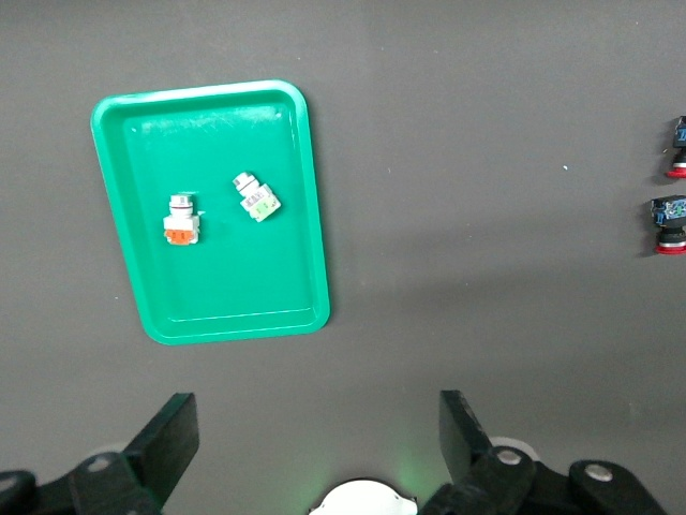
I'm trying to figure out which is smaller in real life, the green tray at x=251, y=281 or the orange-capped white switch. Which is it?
the orange-capped white switch
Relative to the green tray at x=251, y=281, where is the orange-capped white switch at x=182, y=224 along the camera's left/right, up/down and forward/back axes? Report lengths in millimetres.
left 77 mm / up 76 mm / back 52 mm
